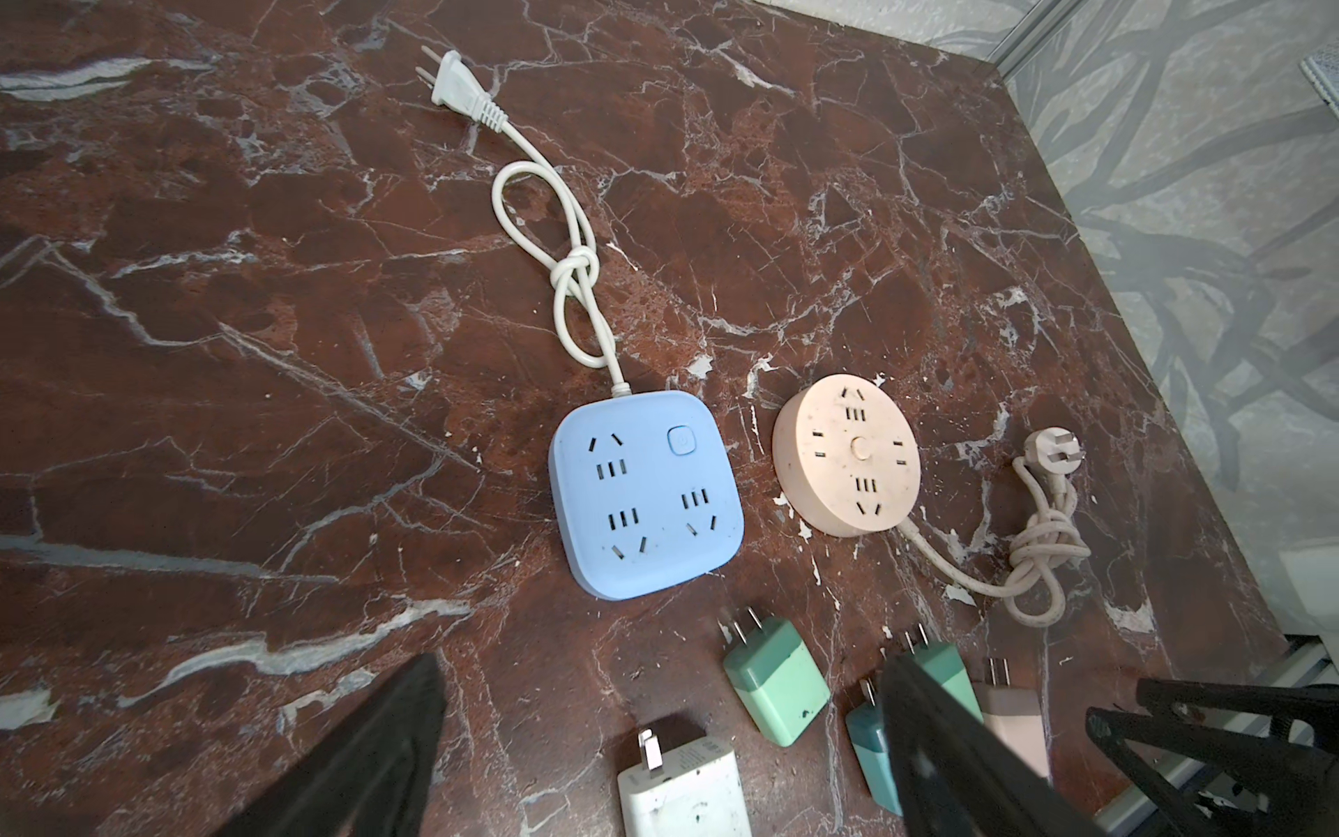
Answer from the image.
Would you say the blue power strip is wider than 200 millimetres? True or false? false
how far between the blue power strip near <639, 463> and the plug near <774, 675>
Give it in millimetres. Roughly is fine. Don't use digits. one hundred twenty-six millimetres
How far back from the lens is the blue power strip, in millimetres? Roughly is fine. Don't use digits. two hundred fifty-four millimetres
